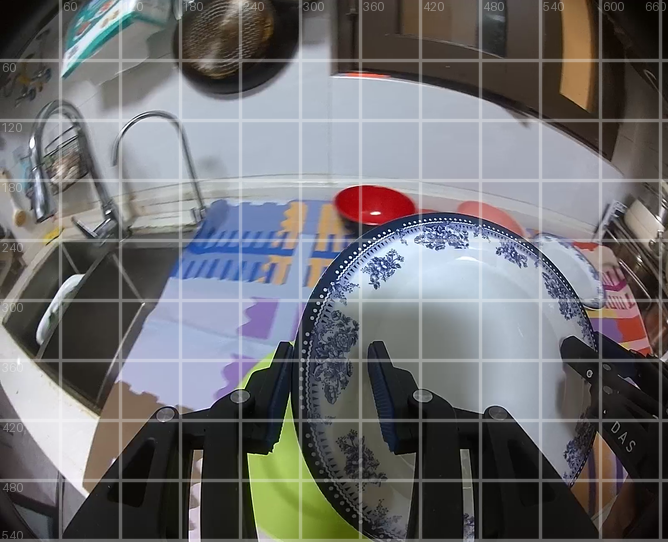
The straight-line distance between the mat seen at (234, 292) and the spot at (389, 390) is 281 mm.
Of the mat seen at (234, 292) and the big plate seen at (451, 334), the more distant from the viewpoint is the mat.
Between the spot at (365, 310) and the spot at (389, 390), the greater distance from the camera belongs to the spot at (365, 310).
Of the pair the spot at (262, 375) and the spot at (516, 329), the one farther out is the spot at (516, 329).
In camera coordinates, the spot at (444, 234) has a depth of 159 mm.
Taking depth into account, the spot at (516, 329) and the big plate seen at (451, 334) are 51 mm apart.
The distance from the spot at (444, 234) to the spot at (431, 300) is 48 mm.
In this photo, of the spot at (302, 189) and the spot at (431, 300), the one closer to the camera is the spot at (431, 300).
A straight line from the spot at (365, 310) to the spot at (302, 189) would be 373 mm long.
